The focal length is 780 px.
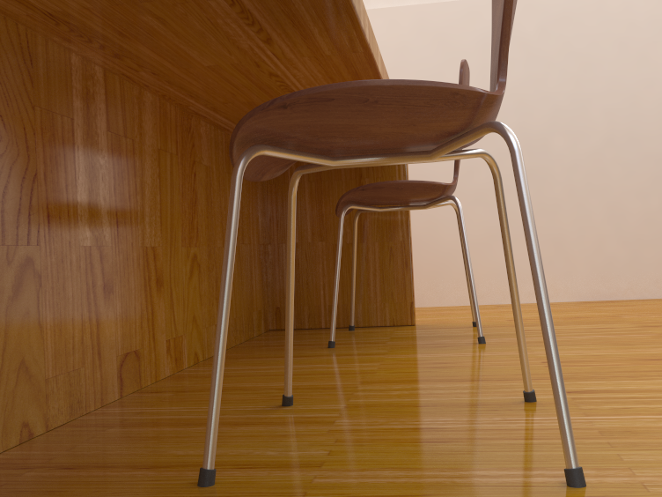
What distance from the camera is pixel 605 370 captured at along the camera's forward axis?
1.38 metres

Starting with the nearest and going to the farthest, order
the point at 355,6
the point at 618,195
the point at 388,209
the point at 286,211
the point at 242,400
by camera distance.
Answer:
the point at 355,6 → the point at 242,400 → the point at 388,209 → the point at 286,211 → the point at 618,195

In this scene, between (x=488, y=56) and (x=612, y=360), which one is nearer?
(x=612, y=360)

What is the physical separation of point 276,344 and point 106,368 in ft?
2.62

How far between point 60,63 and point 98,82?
128mm

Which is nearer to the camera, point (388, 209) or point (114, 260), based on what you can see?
point (114, 260)

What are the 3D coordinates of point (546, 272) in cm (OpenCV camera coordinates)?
(83, 9, 304)

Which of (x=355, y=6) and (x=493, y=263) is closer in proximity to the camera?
(x=355, y=6)

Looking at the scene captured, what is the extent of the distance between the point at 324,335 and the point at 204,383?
2.61 feet

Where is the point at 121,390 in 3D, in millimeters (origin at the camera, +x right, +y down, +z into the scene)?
(-355, 242, 1324)

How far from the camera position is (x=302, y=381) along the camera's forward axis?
1415 millimetres

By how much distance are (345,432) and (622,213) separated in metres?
2.32

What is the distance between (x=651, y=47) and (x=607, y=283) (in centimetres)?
91

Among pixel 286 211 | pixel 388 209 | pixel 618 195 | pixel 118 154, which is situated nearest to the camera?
pixel 118 154

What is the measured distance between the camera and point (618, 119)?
300 cm

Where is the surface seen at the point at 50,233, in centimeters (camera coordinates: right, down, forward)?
(-40, -2, 111)

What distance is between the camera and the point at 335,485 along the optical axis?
77cm

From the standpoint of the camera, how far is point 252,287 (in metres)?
2.24

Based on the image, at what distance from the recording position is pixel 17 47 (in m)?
1.04

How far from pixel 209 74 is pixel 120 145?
0.20 metres

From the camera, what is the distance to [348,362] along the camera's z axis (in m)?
1.63

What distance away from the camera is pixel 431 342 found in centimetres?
192

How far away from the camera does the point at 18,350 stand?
101cm
